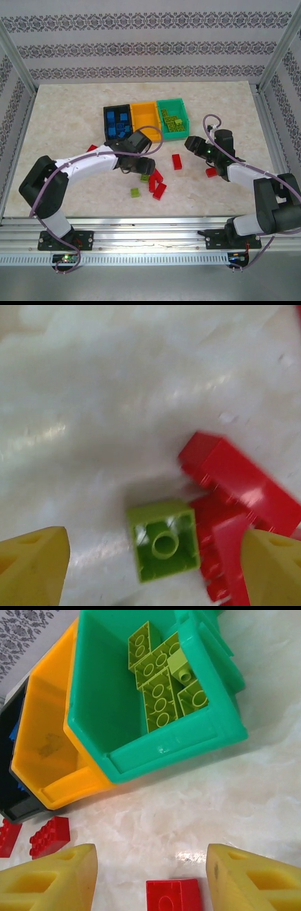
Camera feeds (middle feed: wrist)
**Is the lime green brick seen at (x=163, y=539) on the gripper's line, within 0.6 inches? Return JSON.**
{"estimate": false}

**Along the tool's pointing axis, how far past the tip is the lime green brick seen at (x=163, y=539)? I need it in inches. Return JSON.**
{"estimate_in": 1.3}

